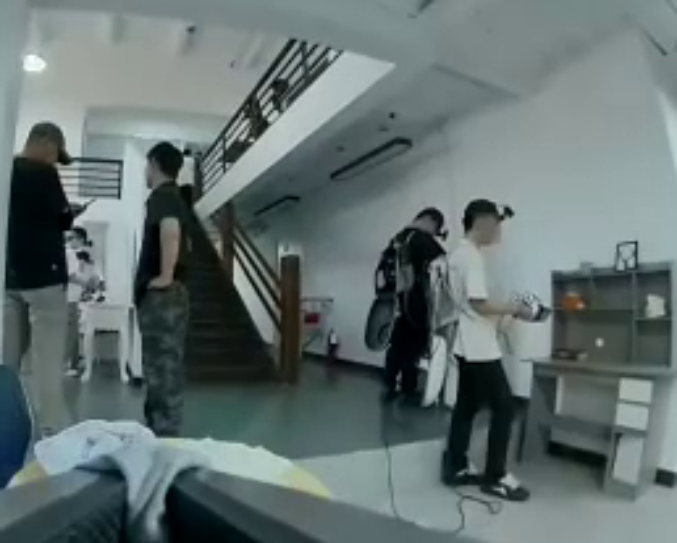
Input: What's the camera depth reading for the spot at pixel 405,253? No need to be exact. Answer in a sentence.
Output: From the viewpoint of this photo, the spot at pixel 405,253 is 333 cm away.
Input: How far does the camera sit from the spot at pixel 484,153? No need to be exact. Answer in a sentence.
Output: Measured from the camera, the spot at pixel 484,153 is 369 cm away.
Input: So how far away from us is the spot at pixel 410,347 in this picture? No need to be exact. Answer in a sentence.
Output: Seen from the camera, the spot at pixel 410,347 lies at a depth of 347 cm.
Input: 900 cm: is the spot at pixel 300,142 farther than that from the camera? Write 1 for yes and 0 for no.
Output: 0
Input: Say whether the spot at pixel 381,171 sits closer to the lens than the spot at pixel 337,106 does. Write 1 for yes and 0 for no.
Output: 0
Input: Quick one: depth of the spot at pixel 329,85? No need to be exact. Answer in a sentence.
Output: The spot at pixel 329,85 appears at a camera distance of 342 cm.
